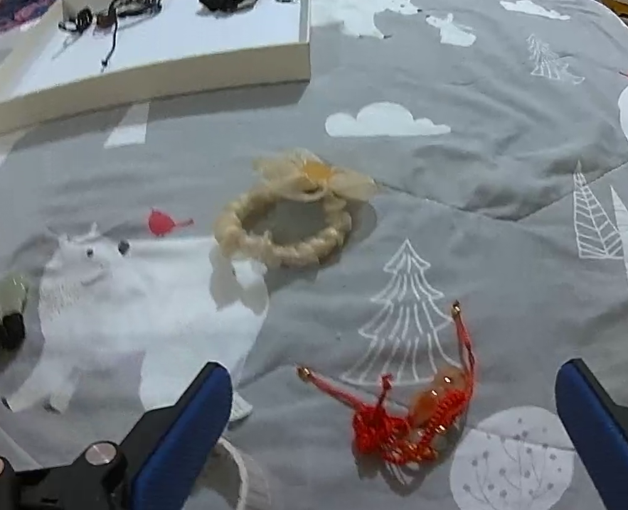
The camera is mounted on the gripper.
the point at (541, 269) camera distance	21.3 centimetres.
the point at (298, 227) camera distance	24.1 centimetres.
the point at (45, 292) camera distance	23.1 centimetres.
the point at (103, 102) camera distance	31.6 centimetres.
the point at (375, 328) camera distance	20.4 centimetres.
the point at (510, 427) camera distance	17.1 centimetres.
